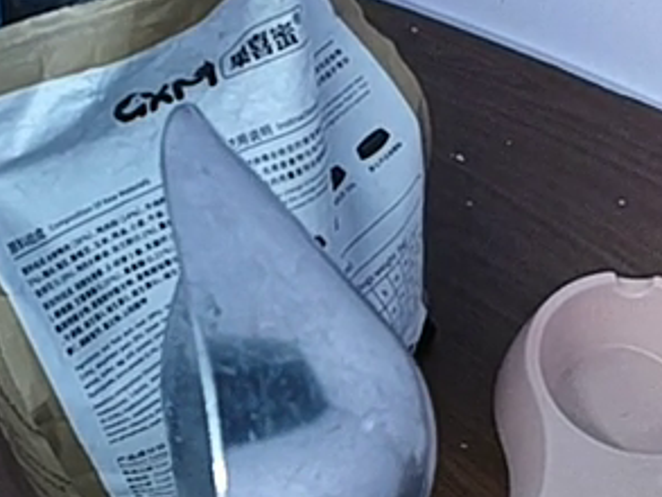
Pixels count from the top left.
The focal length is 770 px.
Q: distance from camera to pixel 5,193? A rough figure will do.
A: 246 mm
Q: Could you estimate how far pixel 258,193 is from the camera? A rough figure will do.
A: 123 mm
Q: Depth reading at pixel 473,143? A rough figure will do.
A: 641 mm
Q: Estimate depth: pixel 37,154. A rough figure will do.
A: 244 mm
Q: Okay, how far behind pixel 597,464 does pixel 495,450 sit? A rough figure will do.
A: 67 mm
Q: Please report the distance between the lens and pixel 260,351. A rough figure will do.
A: 98 mm
Q: Pixel 597,464 and pixel 258,193: distance? A rough figure will do.
A: 316 mm
